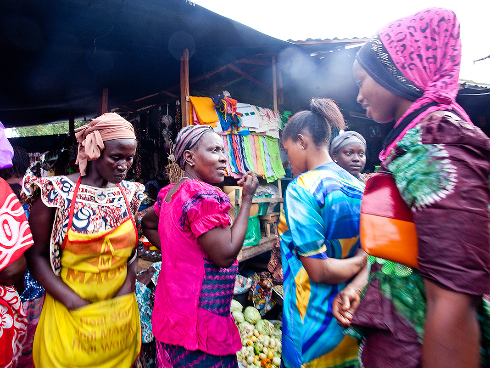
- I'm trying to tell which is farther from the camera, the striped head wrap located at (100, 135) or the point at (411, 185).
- The striped head wrap located at (100, 135)
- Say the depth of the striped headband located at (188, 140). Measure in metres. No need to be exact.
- 1.28 metres
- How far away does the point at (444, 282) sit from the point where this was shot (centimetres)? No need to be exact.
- 62 centimetres
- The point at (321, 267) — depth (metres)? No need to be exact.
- 1.00 metres
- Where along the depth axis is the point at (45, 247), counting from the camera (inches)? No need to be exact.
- 44 inches
